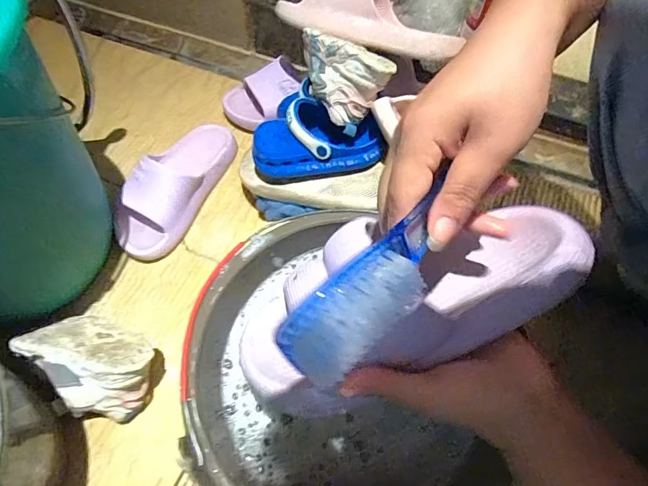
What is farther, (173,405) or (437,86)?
(173,405)

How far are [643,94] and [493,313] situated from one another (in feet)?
0.539

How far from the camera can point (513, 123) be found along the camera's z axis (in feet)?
0.692

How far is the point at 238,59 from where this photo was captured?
797 millimetres

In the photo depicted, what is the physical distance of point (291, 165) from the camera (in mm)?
501

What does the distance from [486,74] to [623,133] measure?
0.151 meters

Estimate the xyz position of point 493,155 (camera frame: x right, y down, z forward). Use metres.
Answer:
(0.088, -0.045, 0.214)

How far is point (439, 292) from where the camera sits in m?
0.304

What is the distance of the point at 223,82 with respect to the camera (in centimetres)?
73.3

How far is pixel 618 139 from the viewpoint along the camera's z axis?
0.300 m

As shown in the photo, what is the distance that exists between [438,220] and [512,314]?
9.7 cm

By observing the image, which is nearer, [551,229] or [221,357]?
[551,229]

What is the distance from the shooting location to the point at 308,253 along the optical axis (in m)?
0.426

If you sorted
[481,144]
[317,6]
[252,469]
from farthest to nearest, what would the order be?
[317,6], [252,469], [481,144]

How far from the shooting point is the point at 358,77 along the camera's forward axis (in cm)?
44.8

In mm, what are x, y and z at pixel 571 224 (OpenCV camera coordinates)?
(175, -13, 292)

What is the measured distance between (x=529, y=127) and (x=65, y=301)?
529mm

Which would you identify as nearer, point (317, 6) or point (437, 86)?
point (437, 86)

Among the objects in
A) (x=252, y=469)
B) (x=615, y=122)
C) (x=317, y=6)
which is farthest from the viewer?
(x=317, y=6)

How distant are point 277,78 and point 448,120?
20.09 inches

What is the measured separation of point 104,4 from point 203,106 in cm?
42.0

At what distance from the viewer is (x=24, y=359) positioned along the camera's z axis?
445 millimetres

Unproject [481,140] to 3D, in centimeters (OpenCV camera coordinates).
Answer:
(8.1, -5.3, 21.3)
